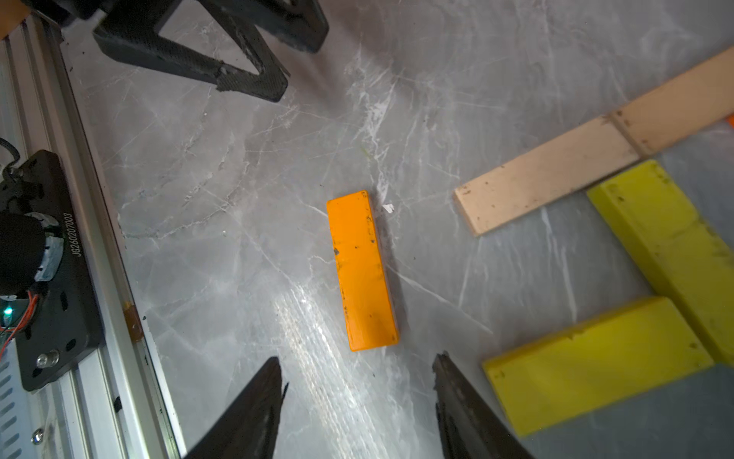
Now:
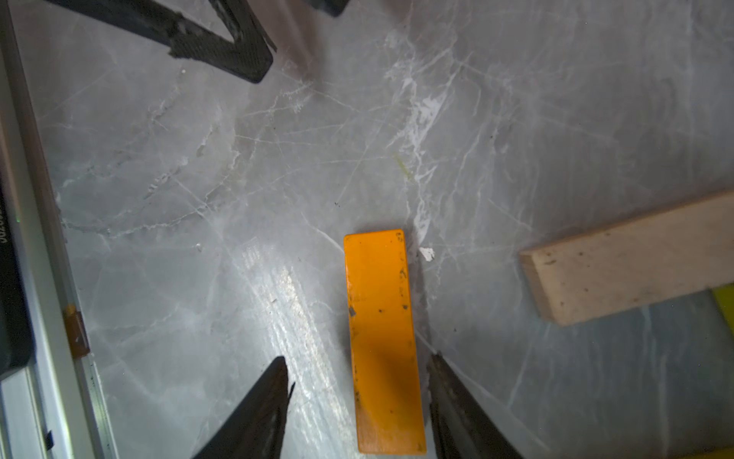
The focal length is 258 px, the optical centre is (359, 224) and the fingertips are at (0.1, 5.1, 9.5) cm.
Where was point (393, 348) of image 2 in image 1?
[367, 271]
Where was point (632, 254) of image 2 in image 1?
[521, 177]
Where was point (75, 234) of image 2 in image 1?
[132, 241]
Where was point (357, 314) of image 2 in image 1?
[340, 253]
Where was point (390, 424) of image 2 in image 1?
[370, 325]
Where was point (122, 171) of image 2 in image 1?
[165, 190]
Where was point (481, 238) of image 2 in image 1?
[425, 190]
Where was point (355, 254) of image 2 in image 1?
[334, 213]
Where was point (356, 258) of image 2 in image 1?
[335, 215]
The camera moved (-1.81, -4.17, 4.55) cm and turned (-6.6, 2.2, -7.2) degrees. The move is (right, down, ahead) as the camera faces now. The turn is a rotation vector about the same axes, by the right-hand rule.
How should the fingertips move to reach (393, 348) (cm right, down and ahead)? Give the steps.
Match in image 1: (367, 271)
Lens distortion: small
Corrected for the turn = (367, 271) rotated by (6.6, -2.2, 7.2) degrees = (353, 241)
Disparity in y = 241 − 348 = -107 px
Pixels from centre = 241 − 224 = 17 px
Depth = (focal length × move down − pixels from centre × move ahead) ÷ disparity = (258 × (-4.17) − 17 × 4.55) ÷ (-107) = (-1075.86 − 77.35) ÷ (-107) = -1153.21 ÷ (-107) = 10.8 cm
Right of the camera ≈ 1.4 cm
Down from the camera ≈ 4.9 cm
From the fingertips = (right, down, depth) − fingertips = (1.4, 4.9, 10.8) − (0.1, 5.1, 9.5) = (1.3, -0.2, 1.3) cm
If I closed now, would that point be between the fingertips? maybe
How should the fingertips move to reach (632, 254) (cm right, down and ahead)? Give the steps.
Match in image 1: (521, 177)
Lens distortion: small
Corrected for the turn = (521, 177) rotated by (6.6, -2.2, 7.2) degrees = (517, 167)
Disparity in x = 517 − 632 = -115 px
Pixels from centre = 517 − 359 = 158 px
Depth = (focal length × move right − pixels from centre × move ahead) ÷ disparity = (258 × (-1.81) − 158 × 4.55) ÷ (-115) = (-466.98 − 718.9) ÷ (-115) = -1185.88 ÷ (-115) = 10.3 cm
Right of the camera = (x − centre x) × depth ÷ focal length = (632 − 359) × 10.3 ÷ 258 = 10.9 cm
Down from the camera = (y − centre y) × depth ÷ focal length = (254 − 224) × 10.3 ÷ 258 = 1.2 cm
From the fingertips = (right, down, depth) − fingertips = (10.9, 1.2, 10.3) − (0.1, 5.1, 9.5) = (10.8, -3.9, 0.8) cm
If I closed now, would that point be between the fingertips? no
